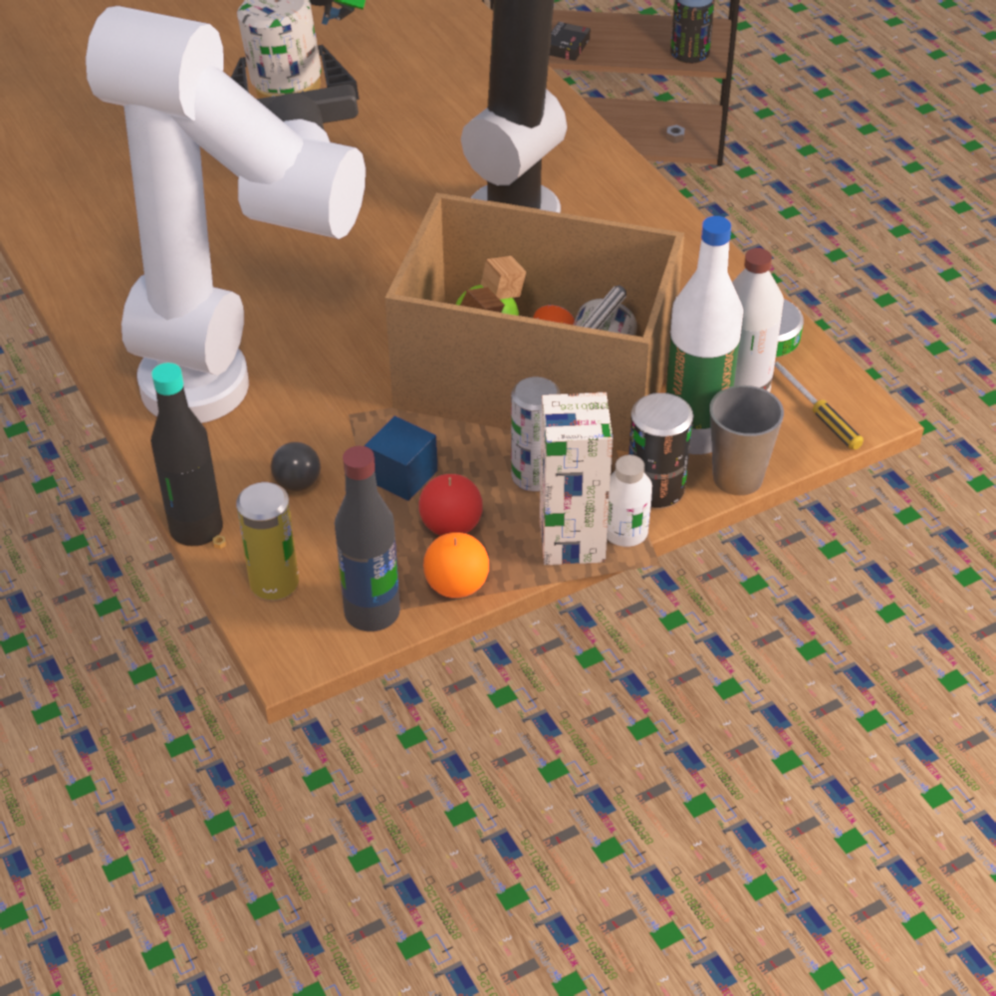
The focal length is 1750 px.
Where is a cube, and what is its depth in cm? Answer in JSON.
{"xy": [403, 457], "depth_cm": 193.5}
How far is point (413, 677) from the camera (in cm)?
296.8
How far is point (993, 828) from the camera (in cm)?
275.6
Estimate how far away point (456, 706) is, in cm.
292.6
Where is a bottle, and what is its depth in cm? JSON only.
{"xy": [183, 463], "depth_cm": 183.1}
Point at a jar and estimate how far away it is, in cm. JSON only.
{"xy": [280, 46], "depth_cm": 205.9}
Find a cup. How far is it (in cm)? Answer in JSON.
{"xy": [743, 436], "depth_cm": 188.9}
